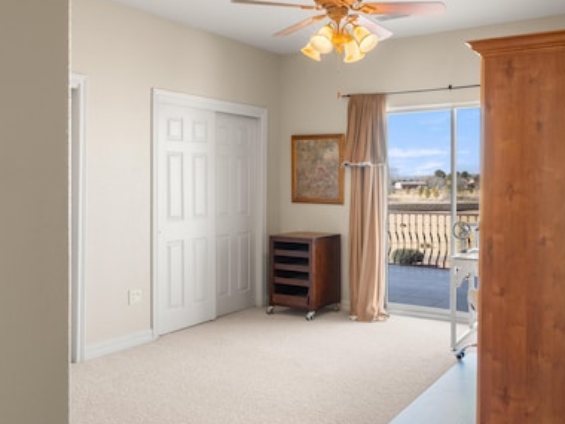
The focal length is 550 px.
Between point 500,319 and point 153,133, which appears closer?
point 500,319

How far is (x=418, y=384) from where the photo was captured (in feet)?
11.8

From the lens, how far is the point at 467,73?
15.9 feet

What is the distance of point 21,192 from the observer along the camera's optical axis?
48.3 inches

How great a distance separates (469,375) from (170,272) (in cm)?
265

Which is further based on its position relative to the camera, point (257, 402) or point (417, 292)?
point (417, 292)

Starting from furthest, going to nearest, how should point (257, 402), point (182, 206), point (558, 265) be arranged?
point (182, 206) > point (257, 402) > point (558, 265)

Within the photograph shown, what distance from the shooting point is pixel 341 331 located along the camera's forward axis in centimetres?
492

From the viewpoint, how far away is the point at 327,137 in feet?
18.6

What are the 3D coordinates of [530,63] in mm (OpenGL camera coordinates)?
(967, 581, -2037)

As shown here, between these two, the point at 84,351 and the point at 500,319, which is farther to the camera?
the point at 84,351

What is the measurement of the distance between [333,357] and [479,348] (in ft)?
6.71

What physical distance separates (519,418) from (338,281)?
11.6 ft

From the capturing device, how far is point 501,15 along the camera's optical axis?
4.38 meters

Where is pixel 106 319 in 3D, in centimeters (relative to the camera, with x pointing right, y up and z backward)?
(-134, -82, -442)

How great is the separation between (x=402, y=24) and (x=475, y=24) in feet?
2.12

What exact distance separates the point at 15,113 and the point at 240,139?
4.50m

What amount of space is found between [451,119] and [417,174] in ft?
2.12

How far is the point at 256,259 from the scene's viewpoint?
5.89 m

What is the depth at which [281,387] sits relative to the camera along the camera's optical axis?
11.8 ft

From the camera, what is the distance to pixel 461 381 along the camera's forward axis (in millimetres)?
3641

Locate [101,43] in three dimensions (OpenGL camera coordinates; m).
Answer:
(-1.36, 1.28, -4.26)

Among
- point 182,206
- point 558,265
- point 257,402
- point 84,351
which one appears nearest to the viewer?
point 558,265
